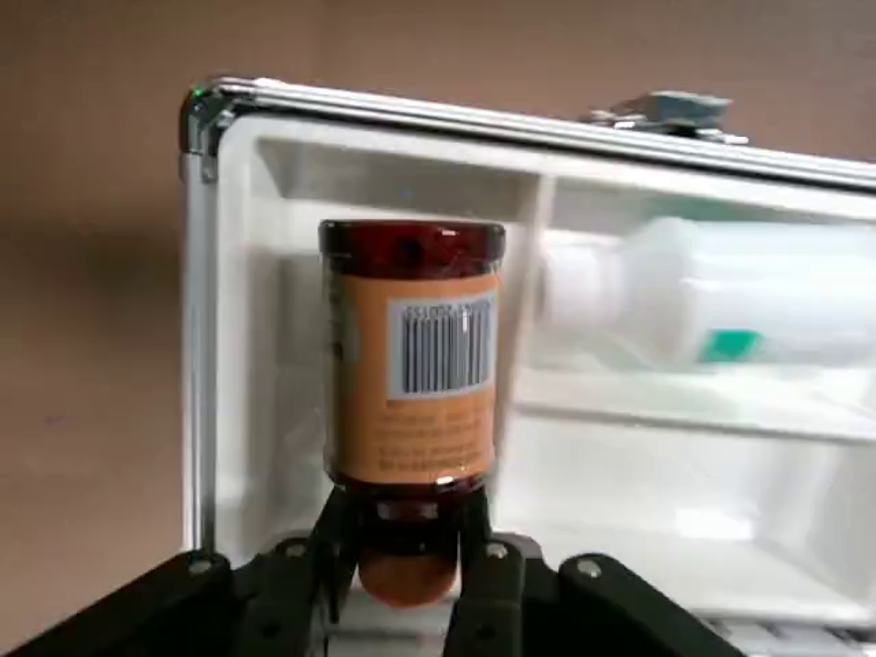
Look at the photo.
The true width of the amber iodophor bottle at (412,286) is 3.8 centimeters.
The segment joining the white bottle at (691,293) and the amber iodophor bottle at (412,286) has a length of 8.1 centimeters.
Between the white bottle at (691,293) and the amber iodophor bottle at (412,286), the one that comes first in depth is the amber iodophor bottle.
